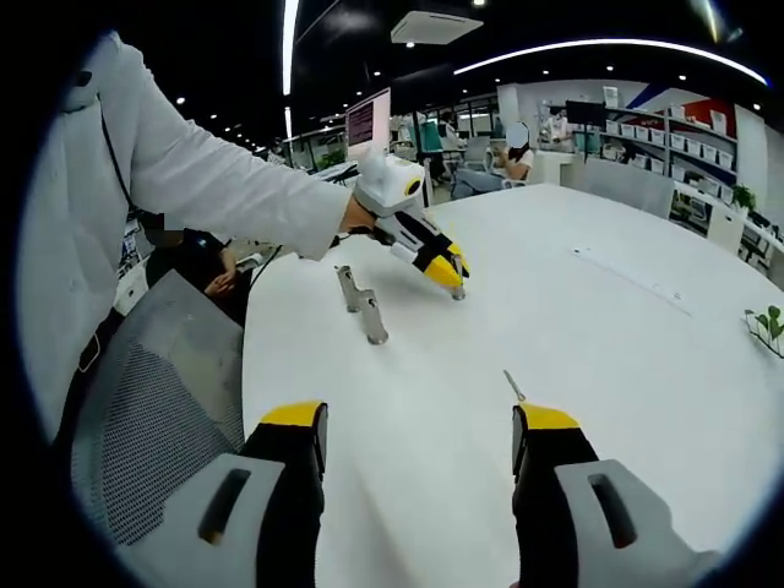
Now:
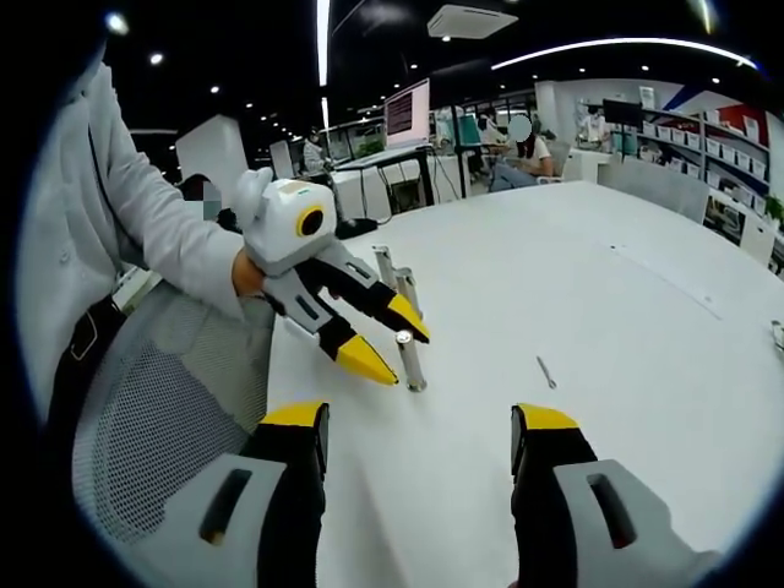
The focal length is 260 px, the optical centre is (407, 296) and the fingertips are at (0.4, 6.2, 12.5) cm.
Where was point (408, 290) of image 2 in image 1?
[371, 313]
